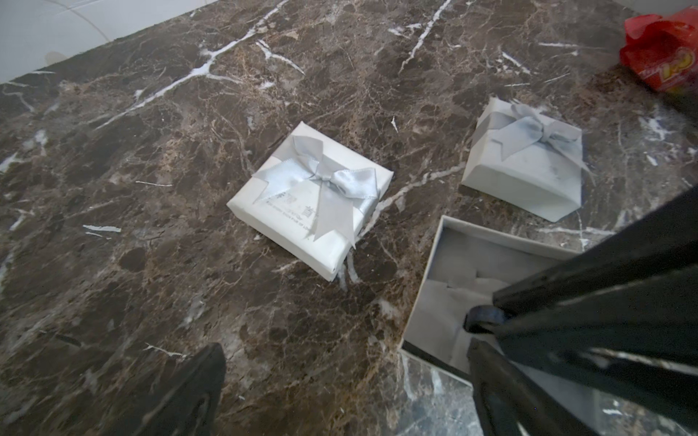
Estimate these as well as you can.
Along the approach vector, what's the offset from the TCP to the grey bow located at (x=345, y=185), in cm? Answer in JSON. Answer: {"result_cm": 7.5}
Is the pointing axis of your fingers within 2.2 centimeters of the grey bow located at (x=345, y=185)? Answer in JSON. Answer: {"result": false}
